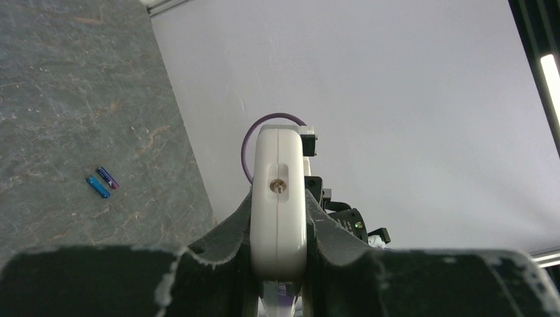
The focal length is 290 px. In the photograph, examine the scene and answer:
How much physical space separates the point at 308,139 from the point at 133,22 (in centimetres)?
67.3

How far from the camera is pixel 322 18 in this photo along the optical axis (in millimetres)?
809

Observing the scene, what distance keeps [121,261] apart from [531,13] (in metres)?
2.870

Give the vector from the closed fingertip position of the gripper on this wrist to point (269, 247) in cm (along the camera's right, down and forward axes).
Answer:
(-0.2, 0.5, -6.9)

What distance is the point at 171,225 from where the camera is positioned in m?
0.611

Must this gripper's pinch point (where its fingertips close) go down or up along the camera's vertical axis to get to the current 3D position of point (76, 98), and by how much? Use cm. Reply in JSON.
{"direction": "up", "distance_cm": 12.1}

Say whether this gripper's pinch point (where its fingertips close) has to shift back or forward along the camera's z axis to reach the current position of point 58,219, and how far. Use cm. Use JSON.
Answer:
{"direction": "forward", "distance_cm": 22.6}

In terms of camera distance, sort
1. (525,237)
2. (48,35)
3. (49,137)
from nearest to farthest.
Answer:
(49,137), (48,35), (525,237)

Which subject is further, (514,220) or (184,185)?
(514,220)

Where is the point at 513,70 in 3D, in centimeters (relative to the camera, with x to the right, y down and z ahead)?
(61.0, -23.4, 74.9)

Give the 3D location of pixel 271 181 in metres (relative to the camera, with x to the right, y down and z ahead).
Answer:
(-0.004, 0.007, 0.089)

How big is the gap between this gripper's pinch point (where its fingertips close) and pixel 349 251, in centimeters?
7.8

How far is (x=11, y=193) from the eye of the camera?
332 millimetres

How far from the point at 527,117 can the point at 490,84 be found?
0.129m

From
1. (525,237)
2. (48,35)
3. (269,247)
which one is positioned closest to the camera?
(269,247)

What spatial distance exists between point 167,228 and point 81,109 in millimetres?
275

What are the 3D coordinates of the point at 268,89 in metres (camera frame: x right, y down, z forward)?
(-0.047, -0.205, 0.843)

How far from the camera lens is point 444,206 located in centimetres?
79.8

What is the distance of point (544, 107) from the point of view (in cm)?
74.6

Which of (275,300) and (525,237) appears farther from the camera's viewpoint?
(525,237)

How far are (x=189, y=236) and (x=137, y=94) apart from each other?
34.6cm

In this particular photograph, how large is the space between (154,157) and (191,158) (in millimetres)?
166

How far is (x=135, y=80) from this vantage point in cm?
64.7

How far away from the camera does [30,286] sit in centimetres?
3.2

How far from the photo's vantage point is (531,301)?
0.102 feet

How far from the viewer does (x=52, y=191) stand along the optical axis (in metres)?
0.379
